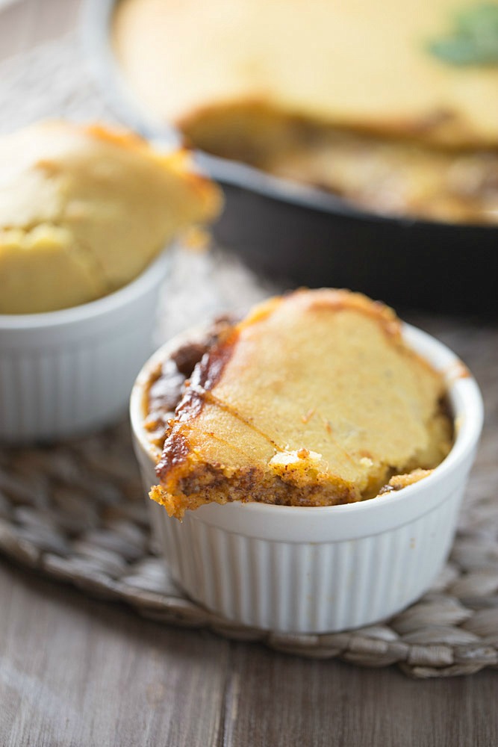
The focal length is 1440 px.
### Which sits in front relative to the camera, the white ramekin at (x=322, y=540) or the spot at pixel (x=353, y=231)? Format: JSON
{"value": "white ramekin at (x=322, y=540)"}

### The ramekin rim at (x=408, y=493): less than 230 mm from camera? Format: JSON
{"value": false}

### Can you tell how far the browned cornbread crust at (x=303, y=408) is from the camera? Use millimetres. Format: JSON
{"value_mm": 366}

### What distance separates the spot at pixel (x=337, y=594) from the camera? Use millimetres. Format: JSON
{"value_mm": 373}

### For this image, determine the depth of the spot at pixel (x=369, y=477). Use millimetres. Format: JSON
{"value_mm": 363}

